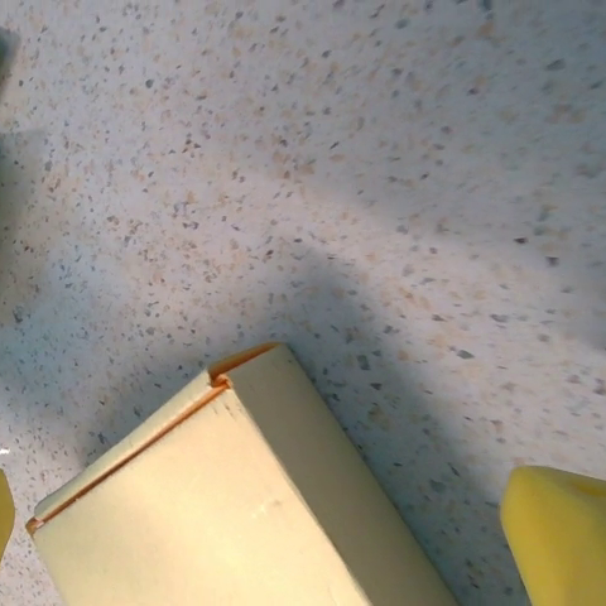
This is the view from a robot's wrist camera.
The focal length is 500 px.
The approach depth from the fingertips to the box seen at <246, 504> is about 22 mm.
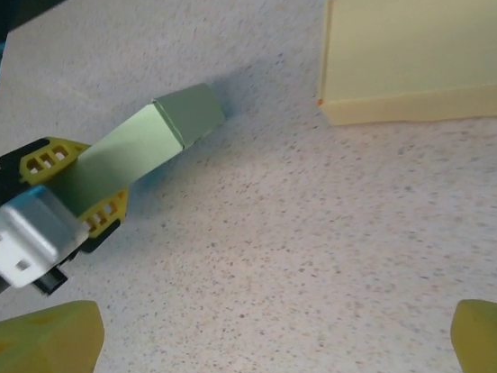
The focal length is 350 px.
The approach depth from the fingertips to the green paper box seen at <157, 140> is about 183 mm.
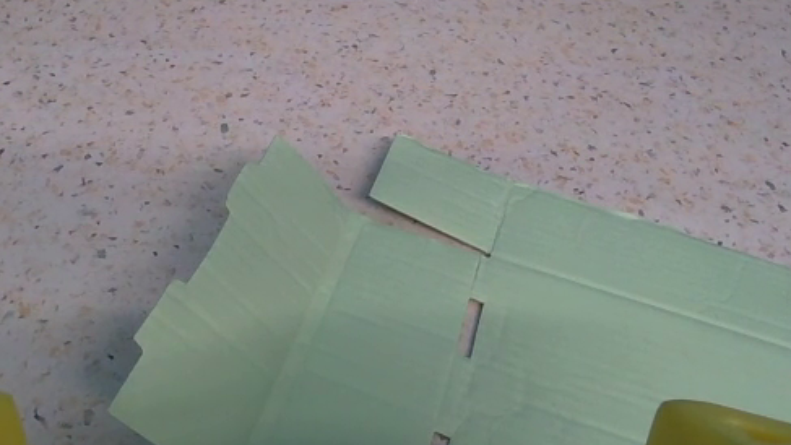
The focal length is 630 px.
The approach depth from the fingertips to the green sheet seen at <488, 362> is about 76 mm.
